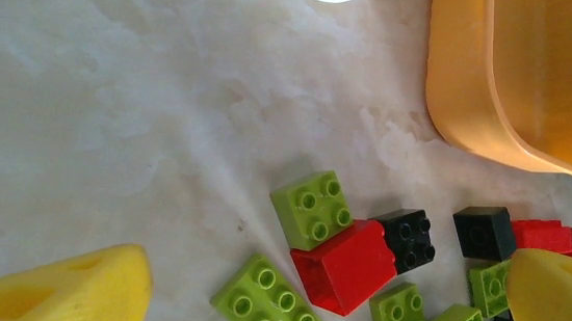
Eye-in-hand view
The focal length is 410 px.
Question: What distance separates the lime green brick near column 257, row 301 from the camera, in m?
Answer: The camera is 0.192 m from the lime green brick near column 257, row 301.

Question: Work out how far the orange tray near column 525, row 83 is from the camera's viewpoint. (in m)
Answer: The depth is 0.362 m.

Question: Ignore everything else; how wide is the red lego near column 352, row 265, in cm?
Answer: Looks like 3.4 cm.

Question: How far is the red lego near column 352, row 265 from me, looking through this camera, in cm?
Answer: The camera is 20.1 cm from the red lego near column 352, row 265.

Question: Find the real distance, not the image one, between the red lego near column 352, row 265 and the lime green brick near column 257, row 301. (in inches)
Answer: approx 1.9 in

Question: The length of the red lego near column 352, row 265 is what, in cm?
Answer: 4.9 cm or so.

